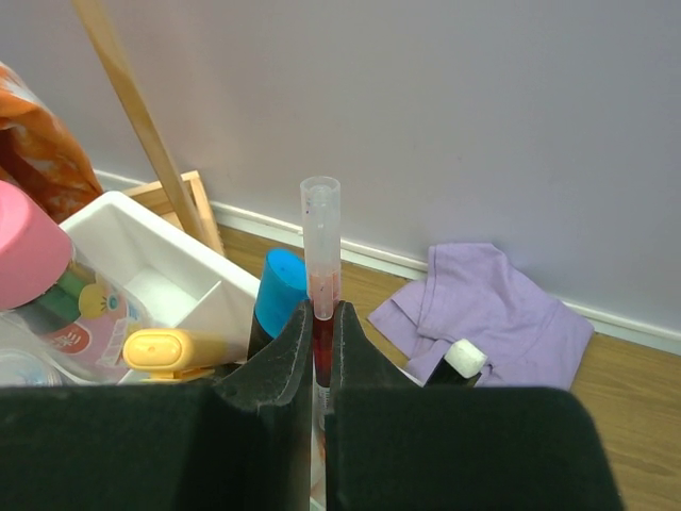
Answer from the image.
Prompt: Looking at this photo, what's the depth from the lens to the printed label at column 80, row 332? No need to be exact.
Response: ~19cm

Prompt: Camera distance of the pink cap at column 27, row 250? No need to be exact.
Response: ~15cm

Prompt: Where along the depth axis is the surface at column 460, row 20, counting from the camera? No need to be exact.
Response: ~32cm

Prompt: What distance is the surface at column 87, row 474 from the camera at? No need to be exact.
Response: ~3cm

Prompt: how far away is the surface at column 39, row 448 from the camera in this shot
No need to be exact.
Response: ~3cm

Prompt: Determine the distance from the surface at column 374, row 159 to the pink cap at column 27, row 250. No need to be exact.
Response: ~35cm

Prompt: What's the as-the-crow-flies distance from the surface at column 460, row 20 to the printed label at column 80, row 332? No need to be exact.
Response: ~33cm

